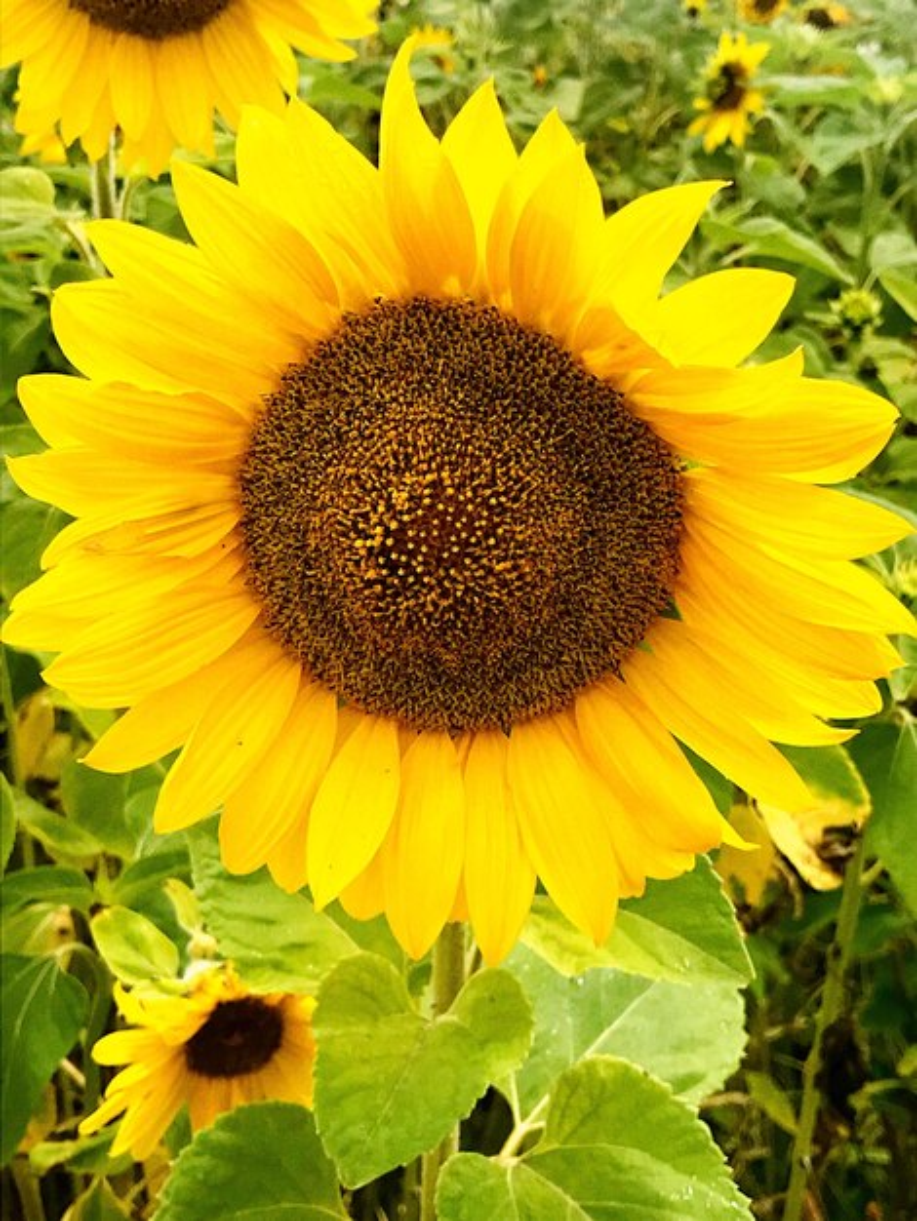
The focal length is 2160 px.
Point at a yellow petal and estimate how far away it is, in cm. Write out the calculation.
Position in the image: (424, 192)
Endpoints: (398, 51), (449, 291)
Size in pixels = sqrt((449 - 398)**2 + (291 - 51)**2) = 245 px
Actual size ~ 6.1 cm
Distance from the camera = focal length * actual size / size in pixels = 2160 * 6.1 / 245 = 53.8 cm
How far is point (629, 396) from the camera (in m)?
0.564
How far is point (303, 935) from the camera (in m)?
0.648
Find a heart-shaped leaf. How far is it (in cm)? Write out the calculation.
Position in the image: (406, 1062)
Endpoints: (318, 1128), (514, 980)
Size in pixels = sqrt((514 - 318)**2 + (1128 - 980)**2) = 246 px
Actual size ~ 6.7 cm
Distance from the camera = focal length * actual size / size in pixels = 2160 * 6.7 / 246 = 58.8 cm
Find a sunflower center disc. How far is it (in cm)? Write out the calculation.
Position in the image: (455, 515)
Endpoints: (268, 406), (642, 629)
Size in pixels = sqrt((642 - 268)**2 + (629 - 406)**2) = 435 px
Actual size ~ 11.9 cm
Distance from the camera = focal length * actual size / size in pixels = 2160 * 11.9 / 435 = 59.1 cm
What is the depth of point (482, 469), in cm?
57.7
